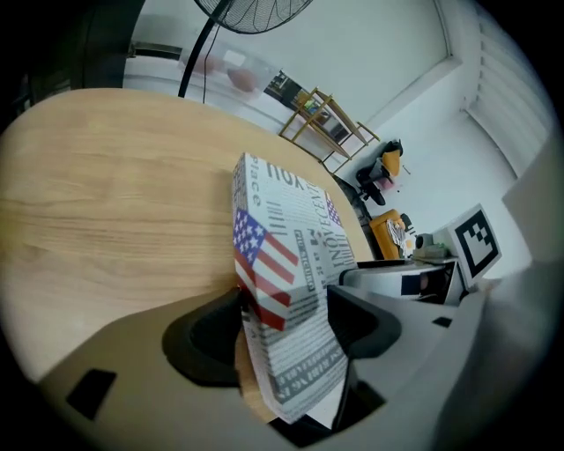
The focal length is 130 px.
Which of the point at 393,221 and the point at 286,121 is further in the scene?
the point at 393,221

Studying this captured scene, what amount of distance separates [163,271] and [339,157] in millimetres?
1970

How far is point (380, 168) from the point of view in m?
1.325

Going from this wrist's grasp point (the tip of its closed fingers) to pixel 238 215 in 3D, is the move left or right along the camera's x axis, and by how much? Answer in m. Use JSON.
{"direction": "left", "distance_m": 0.046}

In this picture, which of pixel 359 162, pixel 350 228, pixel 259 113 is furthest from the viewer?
pixel 359 162

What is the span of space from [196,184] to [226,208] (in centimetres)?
4.2

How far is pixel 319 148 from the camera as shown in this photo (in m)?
1.430

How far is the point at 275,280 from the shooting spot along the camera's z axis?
0.281 feet

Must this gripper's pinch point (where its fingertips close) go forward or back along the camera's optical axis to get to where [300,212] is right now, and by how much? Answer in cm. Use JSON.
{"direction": "forward", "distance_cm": 3.4}

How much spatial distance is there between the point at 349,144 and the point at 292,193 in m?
1.813

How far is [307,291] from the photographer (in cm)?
10.3

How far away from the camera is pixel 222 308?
6.6 cm

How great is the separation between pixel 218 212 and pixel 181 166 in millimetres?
70

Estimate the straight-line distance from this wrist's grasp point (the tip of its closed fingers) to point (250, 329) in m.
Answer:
0.050

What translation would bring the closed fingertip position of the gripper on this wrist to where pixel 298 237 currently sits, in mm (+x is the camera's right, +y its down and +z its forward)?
(8, -38, 15)

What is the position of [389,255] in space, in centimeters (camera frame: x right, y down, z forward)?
(129.7, 41.0, 133.2)

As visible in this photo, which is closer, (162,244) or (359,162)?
(162,244)

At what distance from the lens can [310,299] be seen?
0.102 metres

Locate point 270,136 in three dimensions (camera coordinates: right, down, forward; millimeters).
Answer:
(-28, -204, 290)

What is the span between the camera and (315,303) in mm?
103

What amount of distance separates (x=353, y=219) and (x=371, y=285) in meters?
0.287

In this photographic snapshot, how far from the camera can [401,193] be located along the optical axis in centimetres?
151.8

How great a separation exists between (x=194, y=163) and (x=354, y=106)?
1698 millimetres

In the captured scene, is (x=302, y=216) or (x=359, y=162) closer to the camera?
(x=302, y=216)

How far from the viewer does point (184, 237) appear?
0.314 feet

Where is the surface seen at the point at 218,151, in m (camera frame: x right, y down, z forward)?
(-0.089, -0.100, 0.166)

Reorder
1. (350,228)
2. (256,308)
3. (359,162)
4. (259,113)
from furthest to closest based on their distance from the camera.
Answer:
(359,162)
(259,113)
(350,228)
(256,308)
